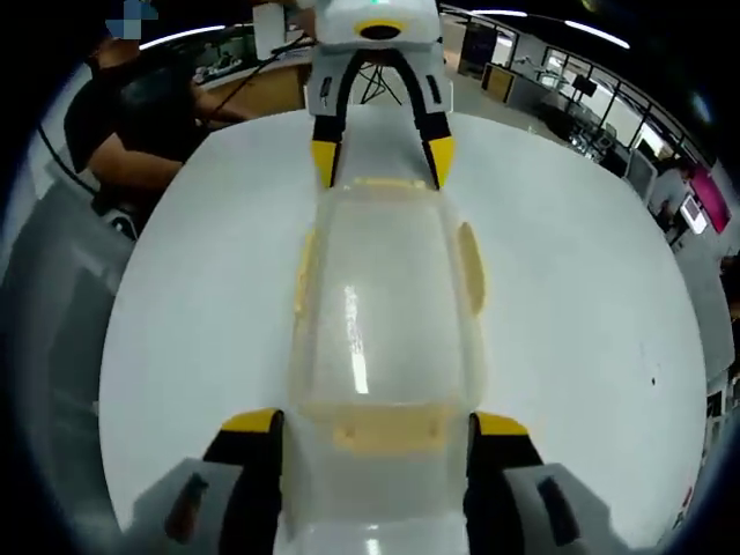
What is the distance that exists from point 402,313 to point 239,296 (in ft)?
0.366

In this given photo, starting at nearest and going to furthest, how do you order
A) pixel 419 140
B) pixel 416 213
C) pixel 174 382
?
pixel 174 382, pixel 416 213, pixel 419 140

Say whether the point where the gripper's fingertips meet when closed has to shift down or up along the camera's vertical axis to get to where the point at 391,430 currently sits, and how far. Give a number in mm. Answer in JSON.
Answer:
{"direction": "down", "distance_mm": 18}

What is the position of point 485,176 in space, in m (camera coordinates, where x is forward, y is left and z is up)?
(0.231, -0.129, 0.136)

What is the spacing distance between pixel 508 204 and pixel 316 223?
19.1cm

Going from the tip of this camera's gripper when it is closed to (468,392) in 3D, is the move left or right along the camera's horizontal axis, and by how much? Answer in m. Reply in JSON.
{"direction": "right", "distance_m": 0.047}

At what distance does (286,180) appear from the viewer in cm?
21.0

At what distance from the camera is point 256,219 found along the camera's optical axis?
0.608ft

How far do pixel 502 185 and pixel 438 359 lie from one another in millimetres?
214

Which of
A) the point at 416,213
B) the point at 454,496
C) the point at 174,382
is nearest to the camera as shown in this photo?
the point at 454,496

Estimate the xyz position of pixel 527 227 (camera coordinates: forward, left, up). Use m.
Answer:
(0.197, -0.154, 0.067)

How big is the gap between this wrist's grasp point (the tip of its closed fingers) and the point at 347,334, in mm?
44

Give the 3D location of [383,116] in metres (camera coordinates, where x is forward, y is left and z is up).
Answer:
(0.296, -0.018, 0.273)

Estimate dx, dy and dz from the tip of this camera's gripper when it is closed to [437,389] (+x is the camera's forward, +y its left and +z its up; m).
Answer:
(0.001, -0.027, 0.001)

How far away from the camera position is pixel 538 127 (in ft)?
7.363

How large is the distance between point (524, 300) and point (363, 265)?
0.124 m

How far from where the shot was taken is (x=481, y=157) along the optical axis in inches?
9.91

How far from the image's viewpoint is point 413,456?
0.112 m

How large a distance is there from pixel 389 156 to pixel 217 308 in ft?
0.732

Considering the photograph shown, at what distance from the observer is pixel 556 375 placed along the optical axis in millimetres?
132

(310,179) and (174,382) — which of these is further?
(310,179)

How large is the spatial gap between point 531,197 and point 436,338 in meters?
0.219

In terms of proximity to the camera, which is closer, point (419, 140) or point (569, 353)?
point (569, 353)

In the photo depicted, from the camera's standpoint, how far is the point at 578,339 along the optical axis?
145mm

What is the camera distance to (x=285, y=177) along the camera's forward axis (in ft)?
0.699

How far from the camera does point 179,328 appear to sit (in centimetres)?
13.8
